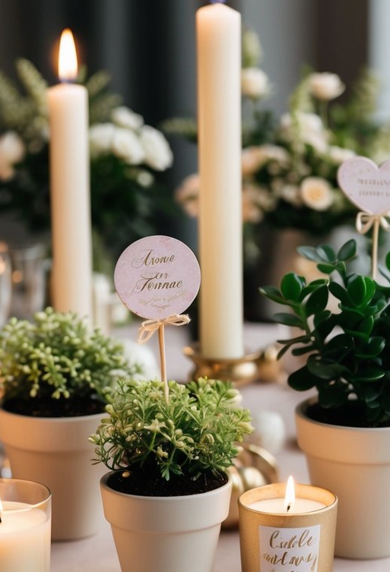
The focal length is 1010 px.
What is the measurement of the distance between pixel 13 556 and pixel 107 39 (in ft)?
11.6

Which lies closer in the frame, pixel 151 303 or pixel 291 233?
pixel 151 303

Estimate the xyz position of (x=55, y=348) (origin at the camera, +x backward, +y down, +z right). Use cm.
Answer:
(-92, 6, -13)

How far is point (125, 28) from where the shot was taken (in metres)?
4.03

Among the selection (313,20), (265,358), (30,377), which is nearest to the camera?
(30,377)

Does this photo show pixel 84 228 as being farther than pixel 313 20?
No

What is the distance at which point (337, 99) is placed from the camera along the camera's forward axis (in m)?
3.72

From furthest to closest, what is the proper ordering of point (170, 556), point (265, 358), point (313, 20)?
point (313, 20), point (265, 358), point (170, 556)

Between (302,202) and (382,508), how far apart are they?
2.74 feet

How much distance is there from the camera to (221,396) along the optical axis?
0.79m

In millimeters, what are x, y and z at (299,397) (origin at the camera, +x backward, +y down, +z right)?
(-1341, 148, 138)

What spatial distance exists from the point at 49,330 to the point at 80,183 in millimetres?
191

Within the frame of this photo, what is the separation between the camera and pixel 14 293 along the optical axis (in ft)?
4.70

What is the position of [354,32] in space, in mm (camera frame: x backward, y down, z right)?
(-3528, -890, 560)

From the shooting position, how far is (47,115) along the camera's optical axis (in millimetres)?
1659

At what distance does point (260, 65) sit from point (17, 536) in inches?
123

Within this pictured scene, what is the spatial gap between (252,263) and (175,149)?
2.05 metres

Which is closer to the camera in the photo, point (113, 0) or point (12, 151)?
point (12, 151)

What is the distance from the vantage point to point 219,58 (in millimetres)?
918

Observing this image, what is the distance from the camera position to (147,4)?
12.8 feet

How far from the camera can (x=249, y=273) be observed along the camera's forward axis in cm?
183

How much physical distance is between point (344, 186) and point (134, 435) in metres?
0.30

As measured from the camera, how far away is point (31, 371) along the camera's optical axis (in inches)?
35.3
